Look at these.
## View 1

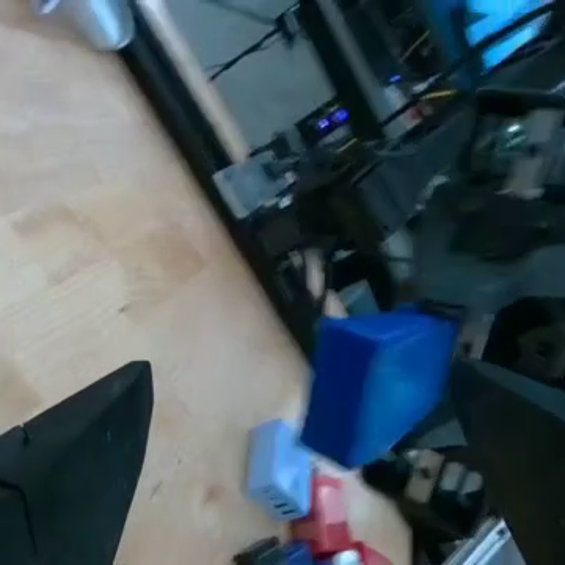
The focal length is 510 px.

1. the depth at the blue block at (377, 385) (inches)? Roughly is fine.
5
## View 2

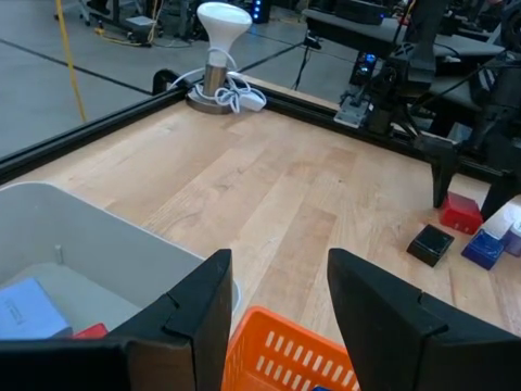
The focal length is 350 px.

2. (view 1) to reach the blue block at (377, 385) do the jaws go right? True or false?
True.
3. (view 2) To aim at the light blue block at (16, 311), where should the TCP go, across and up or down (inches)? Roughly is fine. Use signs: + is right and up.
[-7, -4]
